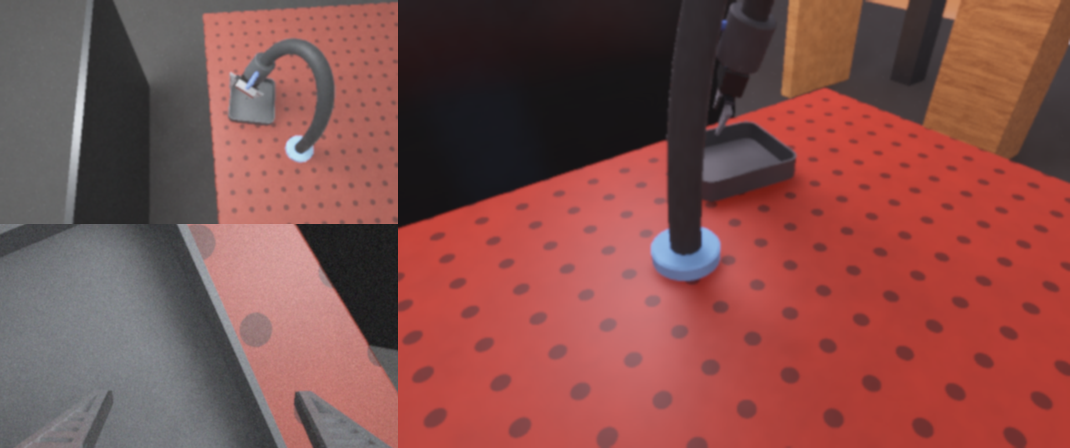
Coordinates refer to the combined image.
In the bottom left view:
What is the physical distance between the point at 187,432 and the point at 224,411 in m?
0.023

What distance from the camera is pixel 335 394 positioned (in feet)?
0.685

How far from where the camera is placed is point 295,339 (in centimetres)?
20.1

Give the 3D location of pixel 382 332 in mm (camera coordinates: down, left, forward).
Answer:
(-9, -445, 857)

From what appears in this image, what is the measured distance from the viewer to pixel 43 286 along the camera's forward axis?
0.168 meters

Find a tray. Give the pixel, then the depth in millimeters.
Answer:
[76, 333], 173 millimeters

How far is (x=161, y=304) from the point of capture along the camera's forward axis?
180 mm

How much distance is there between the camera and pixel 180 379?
18.6 centimetres

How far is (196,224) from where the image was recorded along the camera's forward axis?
0.601ft

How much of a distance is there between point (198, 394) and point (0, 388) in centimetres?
9.7

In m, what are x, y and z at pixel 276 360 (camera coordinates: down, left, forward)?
(0.014, -0.044, 0.199)

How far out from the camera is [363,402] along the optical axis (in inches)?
8.40

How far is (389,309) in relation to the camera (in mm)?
776
